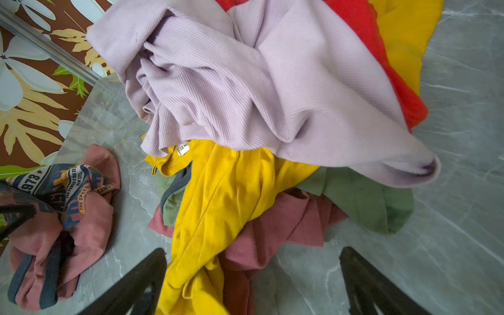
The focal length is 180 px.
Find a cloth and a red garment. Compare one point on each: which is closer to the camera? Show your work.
Cloth: pixel (69, 192), depth ≈ 31.7 cm
Red garment: pixel (356, 11), depth ≈ 15.9 cm
Compare the depths: 15.9 < 31.7
Closer to the camera: red garment
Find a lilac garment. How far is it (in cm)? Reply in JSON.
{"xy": [263, 74], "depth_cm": 13.1}
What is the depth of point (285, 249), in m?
0.189
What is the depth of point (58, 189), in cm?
32.3
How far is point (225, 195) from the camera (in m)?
0.151
